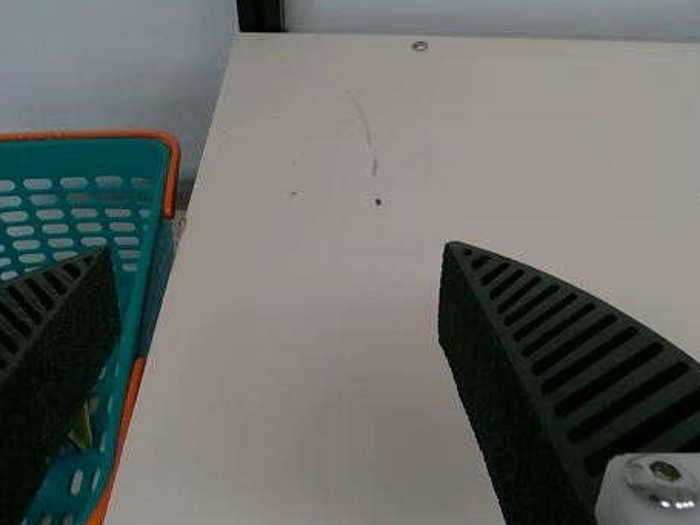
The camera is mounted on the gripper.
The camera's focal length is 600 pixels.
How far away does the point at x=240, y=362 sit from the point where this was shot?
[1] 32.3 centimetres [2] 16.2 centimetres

1

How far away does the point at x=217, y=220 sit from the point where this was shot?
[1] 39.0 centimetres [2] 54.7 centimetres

1

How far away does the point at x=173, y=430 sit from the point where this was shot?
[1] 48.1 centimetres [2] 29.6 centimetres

2

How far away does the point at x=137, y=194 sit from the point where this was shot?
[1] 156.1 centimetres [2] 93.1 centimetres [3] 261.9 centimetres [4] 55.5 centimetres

4

